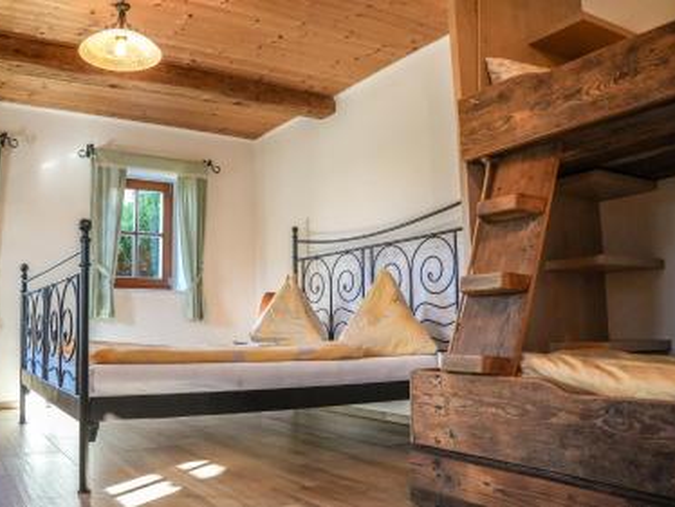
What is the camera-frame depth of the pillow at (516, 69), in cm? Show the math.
Edges: (490, 81), (548, 68)
Real size parallel to the image plane ≈ 18.6 cm
Size in the image = √((548 − 490)² + (81 − 68)²) = 59 px
Focal length ≈ 600 px
Distance from the camera = focal length × real size ÷ size in the image = 600 × 18.6 ÷ 59 = 189.2 cm
